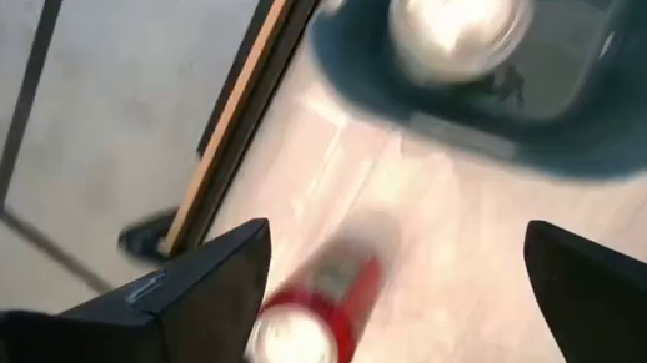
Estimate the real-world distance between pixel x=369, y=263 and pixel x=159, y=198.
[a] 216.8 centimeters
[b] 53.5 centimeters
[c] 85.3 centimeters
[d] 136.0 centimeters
d

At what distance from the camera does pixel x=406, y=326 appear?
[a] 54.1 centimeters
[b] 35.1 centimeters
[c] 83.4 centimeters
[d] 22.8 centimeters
b

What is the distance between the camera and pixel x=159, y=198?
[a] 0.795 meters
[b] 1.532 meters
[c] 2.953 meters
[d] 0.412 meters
b

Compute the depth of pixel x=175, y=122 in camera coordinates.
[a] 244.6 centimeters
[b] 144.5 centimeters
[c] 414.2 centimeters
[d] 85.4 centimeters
b

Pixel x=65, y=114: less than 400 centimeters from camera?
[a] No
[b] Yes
b

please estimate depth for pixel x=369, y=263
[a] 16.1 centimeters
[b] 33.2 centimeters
b

